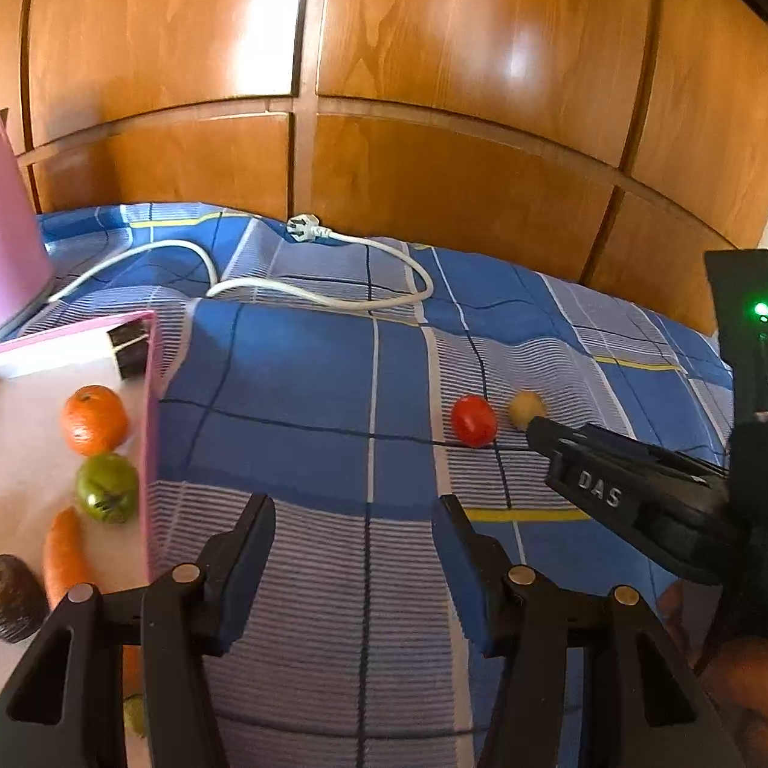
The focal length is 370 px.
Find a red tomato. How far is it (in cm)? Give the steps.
Location: (474, 420)
Endpoints: (465, 396), (482, 446)
Apparent size = sqrt((482 - 465)^2 + (446 - 396)^2) = 53 px
True size: about 3.0 cm
Distance = focal length * true size / apparent size = 370 * 3.0 / 53 = 20.9 cm
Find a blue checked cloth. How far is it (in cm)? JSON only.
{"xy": [353, 663], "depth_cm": 12.2}
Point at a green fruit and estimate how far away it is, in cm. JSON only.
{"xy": [108, 485], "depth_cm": 13.1}
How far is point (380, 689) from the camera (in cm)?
11.4
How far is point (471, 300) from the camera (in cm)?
32.1
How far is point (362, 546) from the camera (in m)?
0.16
